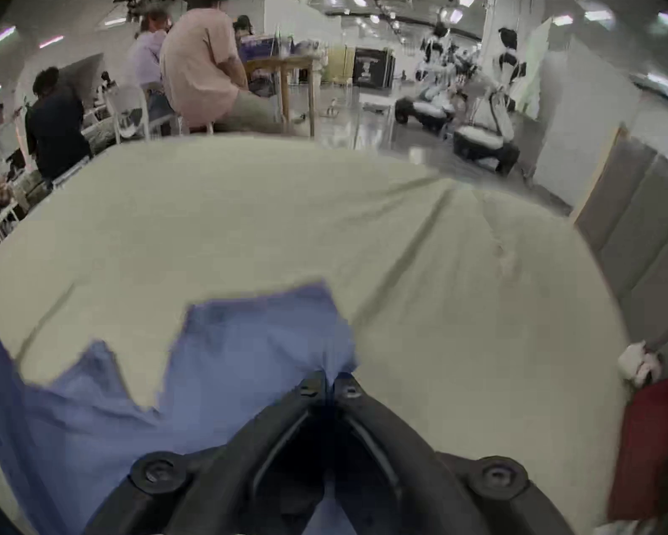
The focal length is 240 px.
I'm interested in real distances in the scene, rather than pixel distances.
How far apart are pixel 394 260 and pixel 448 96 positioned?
370.9 centimetres

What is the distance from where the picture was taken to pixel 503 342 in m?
0.232

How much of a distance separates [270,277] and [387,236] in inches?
6.93

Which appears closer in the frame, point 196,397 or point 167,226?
point 196,397

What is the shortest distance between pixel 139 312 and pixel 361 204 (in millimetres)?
362

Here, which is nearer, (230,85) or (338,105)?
(230,85)

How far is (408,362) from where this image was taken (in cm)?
21.7

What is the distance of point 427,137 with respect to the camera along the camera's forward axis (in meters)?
2.497

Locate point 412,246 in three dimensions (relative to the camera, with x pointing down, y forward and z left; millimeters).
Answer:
(-31, 331, -112)

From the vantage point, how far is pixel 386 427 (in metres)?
0.067

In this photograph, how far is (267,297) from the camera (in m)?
0.256

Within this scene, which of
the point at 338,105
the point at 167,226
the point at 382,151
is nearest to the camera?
the point at 167,226

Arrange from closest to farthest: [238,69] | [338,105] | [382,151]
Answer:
1. [238,69]
2. [382,151]
3. [338,105]

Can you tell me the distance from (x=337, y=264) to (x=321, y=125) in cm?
268.9

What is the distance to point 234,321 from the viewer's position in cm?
21.4

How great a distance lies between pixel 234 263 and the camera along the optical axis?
11.29 inches

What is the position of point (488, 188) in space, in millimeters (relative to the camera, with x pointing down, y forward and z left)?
(-202, 510, -392)

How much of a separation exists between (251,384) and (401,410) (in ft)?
0.434

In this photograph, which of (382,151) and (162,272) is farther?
(382,151)

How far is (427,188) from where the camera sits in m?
0.462

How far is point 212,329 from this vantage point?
215mm

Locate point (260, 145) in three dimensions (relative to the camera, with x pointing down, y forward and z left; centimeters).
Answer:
(-33.2, 57.8, 19.9)

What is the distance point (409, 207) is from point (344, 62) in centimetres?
675.7
